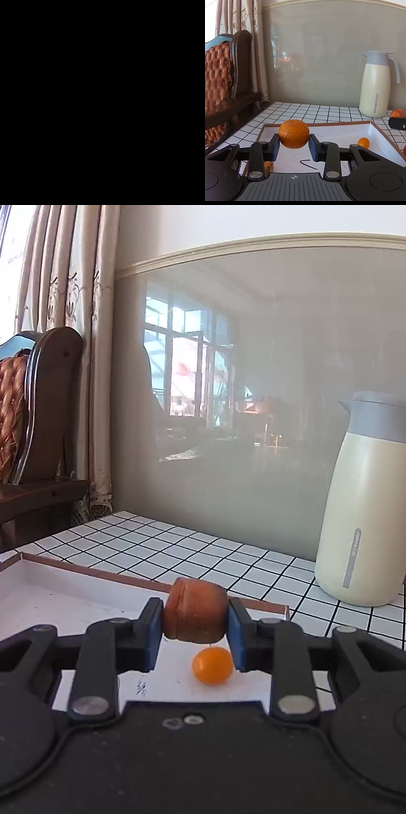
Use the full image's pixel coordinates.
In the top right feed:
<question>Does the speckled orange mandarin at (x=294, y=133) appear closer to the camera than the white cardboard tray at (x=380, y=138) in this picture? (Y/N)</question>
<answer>Y.</answer>
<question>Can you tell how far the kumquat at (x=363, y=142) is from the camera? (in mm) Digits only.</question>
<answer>304</answer>
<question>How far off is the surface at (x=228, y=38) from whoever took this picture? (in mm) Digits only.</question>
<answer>570</answer>
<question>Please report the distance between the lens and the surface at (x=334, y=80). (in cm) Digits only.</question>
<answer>63.8</answer>
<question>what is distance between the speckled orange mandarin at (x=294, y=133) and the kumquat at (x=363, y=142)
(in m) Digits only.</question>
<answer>0.247</answer>
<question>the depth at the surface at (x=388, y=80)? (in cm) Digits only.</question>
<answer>45.4</answer>
